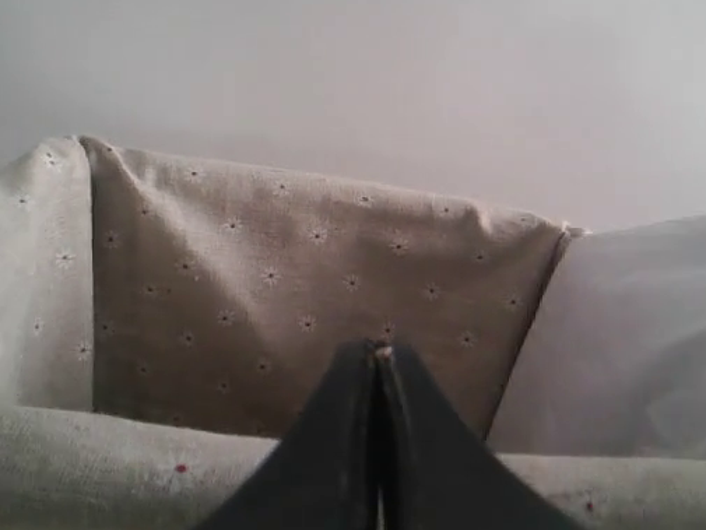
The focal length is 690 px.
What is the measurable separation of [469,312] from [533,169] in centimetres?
17.6

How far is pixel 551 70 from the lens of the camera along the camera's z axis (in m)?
0.49

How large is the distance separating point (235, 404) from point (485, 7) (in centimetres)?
31.1

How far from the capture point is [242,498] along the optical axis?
74mm

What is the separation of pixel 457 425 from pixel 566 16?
0.46 meters

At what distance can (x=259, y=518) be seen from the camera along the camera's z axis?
0.230 ft

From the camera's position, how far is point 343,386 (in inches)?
3.89

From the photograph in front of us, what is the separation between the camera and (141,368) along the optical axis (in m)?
0.37

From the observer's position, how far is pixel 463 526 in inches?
2.65

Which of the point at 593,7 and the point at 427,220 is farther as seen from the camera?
the point at 593,7

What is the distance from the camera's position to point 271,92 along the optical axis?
47.8 cm

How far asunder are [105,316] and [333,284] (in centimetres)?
11.8

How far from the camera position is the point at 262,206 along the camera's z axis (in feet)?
1.20

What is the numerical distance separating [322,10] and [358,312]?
21.4 cm

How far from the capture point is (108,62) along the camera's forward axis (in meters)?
0.46

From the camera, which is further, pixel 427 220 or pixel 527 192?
pixel 527 192

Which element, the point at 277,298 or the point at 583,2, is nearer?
the point at 277,298

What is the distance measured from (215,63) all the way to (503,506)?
0.44 meters

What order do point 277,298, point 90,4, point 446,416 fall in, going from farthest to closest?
point 90,4 > point 277,298 > point 446,416

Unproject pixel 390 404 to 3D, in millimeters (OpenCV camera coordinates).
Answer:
(5, 19, 95)

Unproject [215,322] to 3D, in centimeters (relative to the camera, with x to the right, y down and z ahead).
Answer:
(-7.1, 3.0, 36.5)

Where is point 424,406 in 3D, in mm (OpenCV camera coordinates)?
(9, 19, 93)

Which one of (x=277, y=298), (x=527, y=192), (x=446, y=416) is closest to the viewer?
(x=446, y=416)
